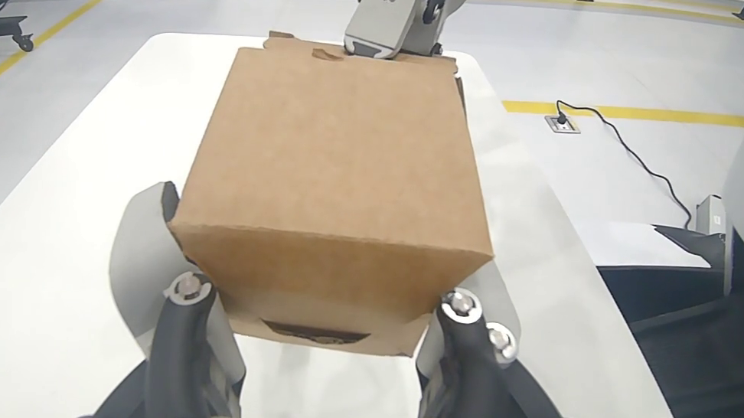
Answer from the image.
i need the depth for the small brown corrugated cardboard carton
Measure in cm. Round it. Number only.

9

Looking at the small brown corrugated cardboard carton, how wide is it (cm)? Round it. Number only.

7

